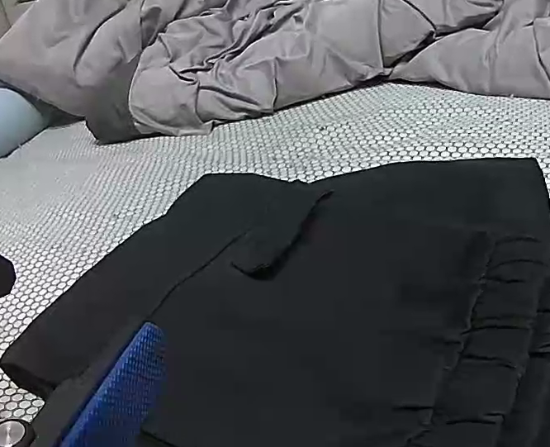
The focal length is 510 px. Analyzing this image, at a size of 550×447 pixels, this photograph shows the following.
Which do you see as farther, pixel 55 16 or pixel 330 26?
pixel 55 16

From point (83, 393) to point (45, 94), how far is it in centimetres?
95.7

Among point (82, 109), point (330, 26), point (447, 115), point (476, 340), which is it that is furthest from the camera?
point (82, 109)

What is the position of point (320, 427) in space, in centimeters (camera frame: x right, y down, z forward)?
(1.7, 9.0, 21.4)

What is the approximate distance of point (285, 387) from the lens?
0.240 m

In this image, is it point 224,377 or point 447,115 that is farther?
point 447,115

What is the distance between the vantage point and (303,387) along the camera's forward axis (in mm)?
236

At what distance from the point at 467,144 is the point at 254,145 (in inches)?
10.13

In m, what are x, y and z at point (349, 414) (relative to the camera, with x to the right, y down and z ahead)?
(0.030, 0.085, 0.214)

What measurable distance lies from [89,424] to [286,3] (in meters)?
0.880

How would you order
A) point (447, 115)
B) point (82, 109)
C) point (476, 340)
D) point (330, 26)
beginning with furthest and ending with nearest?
1. point (82, 109)
2. point (330, 26)
3. point (447, 115)
4. point (476, 340)

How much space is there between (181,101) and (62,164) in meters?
0.207

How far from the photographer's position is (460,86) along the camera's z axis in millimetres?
613

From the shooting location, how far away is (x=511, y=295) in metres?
0.248

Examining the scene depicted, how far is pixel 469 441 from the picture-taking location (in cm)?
18.1

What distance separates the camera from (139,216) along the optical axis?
516 mm

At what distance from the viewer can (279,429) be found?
220 mm

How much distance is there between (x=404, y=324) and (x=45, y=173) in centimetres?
62.9

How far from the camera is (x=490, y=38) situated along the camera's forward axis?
59.9 cm

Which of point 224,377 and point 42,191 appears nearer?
point 224,377

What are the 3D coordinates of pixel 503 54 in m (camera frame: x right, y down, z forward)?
(0.281, -0.211, 0.568)

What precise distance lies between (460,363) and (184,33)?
77.2 cm

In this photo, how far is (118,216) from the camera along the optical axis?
1.737 feet
